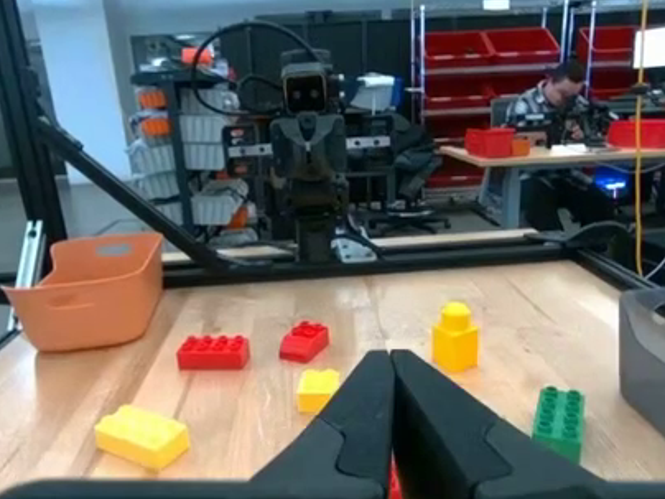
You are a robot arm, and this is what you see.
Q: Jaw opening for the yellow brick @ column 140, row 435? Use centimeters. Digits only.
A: 3.4
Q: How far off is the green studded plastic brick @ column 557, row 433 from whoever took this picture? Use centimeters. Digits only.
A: 35.9
